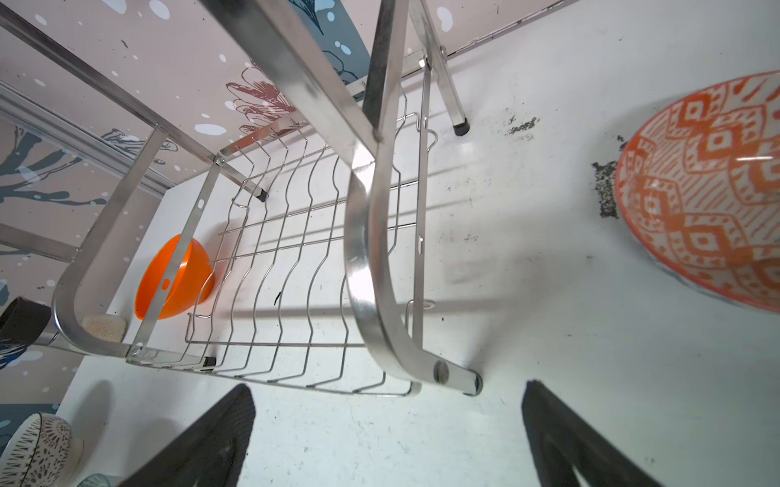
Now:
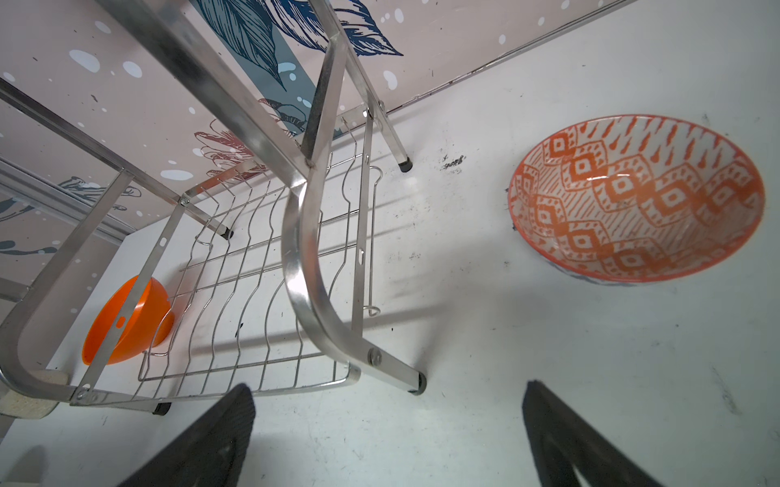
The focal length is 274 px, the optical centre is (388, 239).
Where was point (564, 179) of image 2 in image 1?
[686, 157]
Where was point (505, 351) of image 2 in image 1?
[582, 363]
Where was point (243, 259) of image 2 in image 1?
[281, 227]
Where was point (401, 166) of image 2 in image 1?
[457, 128]
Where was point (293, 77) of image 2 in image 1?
[331, 16]
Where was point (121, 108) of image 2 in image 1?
[151, 56]
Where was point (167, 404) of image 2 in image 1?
[213, 360]
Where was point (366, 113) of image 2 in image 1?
[423, 62]
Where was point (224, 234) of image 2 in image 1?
[260, 196]
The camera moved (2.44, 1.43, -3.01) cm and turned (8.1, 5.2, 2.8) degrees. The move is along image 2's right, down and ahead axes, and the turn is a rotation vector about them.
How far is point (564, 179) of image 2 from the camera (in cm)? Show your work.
In image 1: (686, 157)
Lens distortion: small
With the camera's turn undone = (686, 157) rotated by (-8.1, -5.2, -2.8) degrees = (625, 191)
Shift in x = 625 - 564 = 61 px
Pixels from centre = 625 - 388 = 237 px
Depth = (focal length * move right - pixels from centre * move ahead) / shift = (274 * 2.44 - 237 * (-3.01)) / 61 = (668.56 - (-713.37)) / 61 = 1381.93 / 61 = 22.7 cm
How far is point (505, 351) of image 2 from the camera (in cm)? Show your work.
In image 1: (582, 363)
Lens distortion: small
With the camera's turn undone = (582, 363) rotated by (-8.1, -5.2, -2.8) degrees = (566, 394)
Shift in x = 566 - 505 = 61 px
Pixels from centre = 566 - 388 = 178 px
Depth = (focal length * move right - pixels from centre * move ahead) / shift = (274 * 2.44 - 178 * (-3.01)) / 61 = (668.56 - (-535.78)) / 61 = 1204.34 / 61 = 19.7 cm
